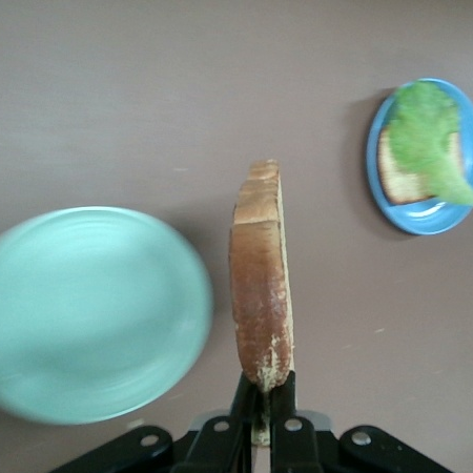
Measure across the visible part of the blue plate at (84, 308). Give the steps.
True span ≈ 19.9 cm
Edge pixels: (83, 208), (83, 422)
Span in pixels = 422 - 208 = 214 px
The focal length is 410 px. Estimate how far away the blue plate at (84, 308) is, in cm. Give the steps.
Distance = focal length · true span / span in pixels = 410 · 19.9 / 214 = 38.1 cm
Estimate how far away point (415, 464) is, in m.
0.10
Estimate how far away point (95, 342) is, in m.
0.39
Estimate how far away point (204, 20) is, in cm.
41.0
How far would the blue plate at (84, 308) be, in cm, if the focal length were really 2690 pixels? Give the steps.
Distance = focal length · true span / span in pixels = 2690 · 19.9 / 214 = 250.1 cm
